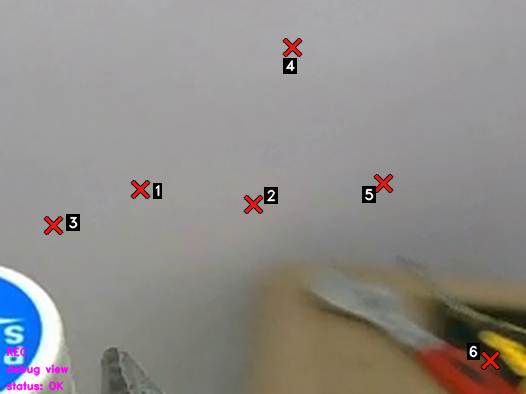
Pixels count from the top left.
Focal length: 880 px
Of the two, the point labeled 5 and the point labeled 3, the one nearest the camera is the point labeled 3.
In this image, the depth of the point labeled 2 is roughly 32.9 inches.
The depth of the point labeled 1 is 30.0 inches.
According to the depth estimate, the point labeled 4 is 30.7 inches from the camera.
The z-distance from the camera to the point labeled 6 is 28.3 inches.
